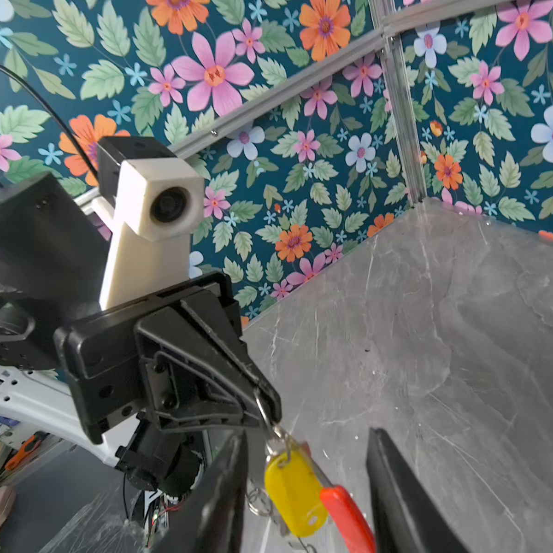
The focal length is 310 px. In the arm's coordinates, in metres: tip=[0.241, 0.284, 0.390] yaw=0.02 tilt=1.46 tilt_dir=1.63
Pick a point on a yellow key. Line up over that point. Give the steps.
Yellow key: pixel (292, 482)
Where the gripper would land: (352, 515)
Gap right in the image: about -0.024 m
Gap up in the image: about 0.013 m
Image right, in the arm's axes = (cos(yaw), sin(yaw)) = (cos(0.02), sin(0.02)) = (1.000, 0.020)
Image up, in the arm's axes = (-sin(yaw), cos(yaw)) = (-0.020, 1.000)
Move = gap right * image right + gap up * image up = -0.024 * (1.000, 0.020) + 0.013 * (-0.020, 1.000) = (-0.024, 0.013) m
Goal = tip + move = (0.241, 0.284) + (-0.024, 0.013) = (0.217, 0.297) m
Length of the move = sqrt((-0.024)^2 + 0.013^2) = 0.027 m
Lined up already (within 0.02 m)? 0.027 >= 0.02, so no
